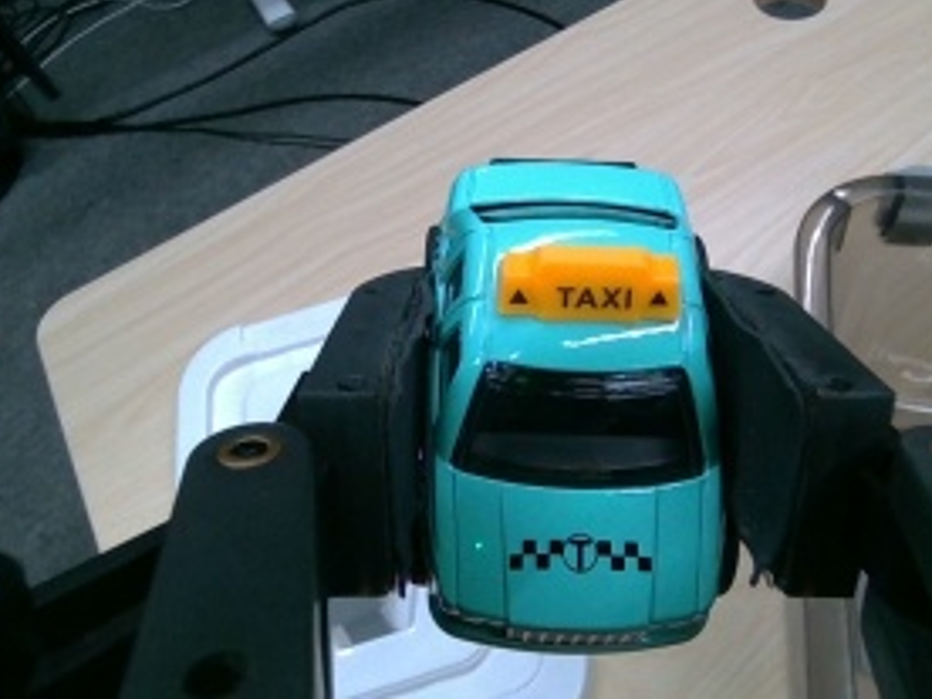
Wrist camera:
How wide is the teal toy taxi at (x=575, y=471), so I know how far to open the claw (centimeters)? approx. 3.5cm
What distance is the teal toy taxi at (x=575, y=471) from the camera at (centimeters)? approx. 8.6cm
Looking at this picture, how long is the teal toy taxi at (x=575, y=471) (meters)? approx. 0.069m
